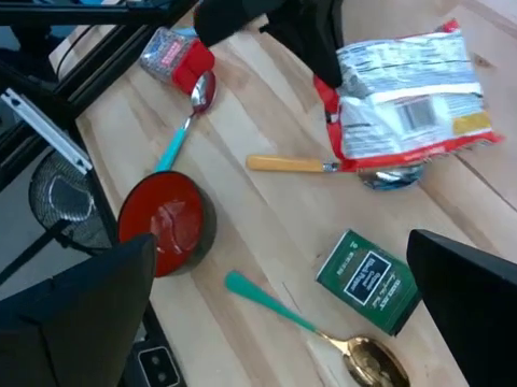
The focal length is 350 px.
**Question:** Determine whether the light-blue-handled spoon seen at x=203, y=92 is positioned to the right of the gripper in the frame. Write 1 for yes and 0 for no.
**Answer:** 0

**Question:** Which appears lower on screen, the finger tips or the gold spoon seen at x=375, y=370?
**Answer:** the gold spoon seen at x=375, y=370

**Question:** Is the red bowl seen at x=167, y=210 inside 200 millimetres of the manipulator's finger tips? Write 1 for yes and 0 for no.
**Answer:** 0

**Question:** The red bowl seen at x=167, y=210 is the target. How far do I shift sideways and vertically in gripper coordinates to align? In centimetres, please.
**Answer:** left: 11.3 centimetres and down: 10.6 centimetres

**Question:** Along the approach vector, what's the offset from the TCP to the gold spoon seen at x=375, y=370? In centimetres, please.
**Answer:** about 12.3 centimetres

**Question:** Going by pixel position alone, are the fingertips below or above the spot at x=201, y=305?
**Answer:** above

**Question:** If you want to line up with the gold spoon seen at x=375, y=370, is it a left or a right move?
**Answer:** right

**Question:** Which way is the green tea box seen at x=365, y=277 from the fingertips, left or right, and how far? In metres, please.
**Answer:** right: 0.083 metres

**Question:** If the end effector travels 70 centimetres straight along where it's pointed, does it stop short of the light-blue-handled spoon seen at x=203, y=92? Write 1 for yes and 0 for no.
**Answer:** 0

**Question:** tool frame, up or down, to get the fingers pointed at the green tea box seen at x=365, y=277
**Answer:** down

